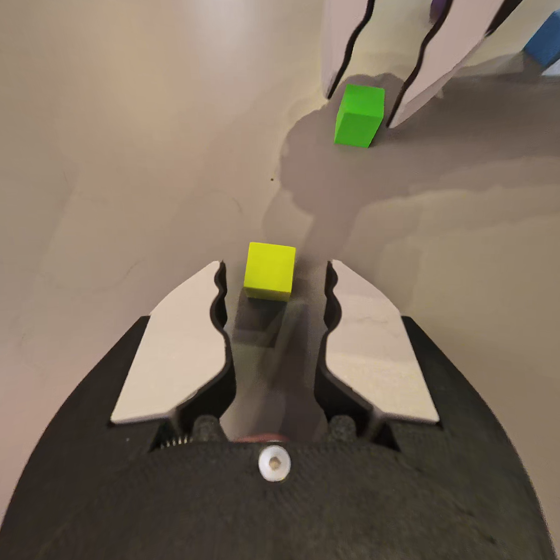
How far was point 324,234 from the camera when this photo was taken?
6.70 inches

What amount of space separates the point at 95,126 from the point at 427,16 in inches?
11.71

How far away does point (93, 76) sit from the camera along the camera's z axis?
0.200 metres

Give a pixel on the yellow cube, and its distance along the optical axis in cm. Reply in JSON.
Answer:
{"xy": [268, 270], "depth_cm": 13.5}

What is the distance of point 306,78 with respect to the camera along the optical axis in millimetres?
209

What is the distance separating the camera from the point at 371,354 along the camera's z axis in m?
0.076

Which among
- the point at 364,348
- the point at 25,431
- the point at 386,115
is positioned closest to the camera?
the point at 364,348

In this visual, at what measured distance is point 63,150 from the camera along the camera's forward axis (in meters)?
0.179

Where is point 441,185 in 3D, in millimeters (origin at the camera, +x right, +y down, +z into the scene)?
(115, -66, 185)

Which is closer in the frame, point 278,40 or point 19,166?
point 19,166

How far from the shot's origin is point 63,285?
0.152 meters

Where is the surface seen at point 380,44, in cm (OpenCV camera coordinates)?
(8.6, -20.0, 22.4)

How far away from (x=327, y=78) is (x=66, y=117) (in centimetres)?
18.6

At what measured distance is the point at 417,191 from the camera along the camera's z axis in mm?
183

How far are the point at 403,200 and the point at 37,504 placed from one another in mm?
211

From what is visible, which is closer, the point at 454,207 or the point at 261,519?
the point at 261,519

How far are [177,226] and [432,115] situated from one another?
0.210 m

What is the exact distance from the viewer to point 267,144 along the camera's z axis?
189mm
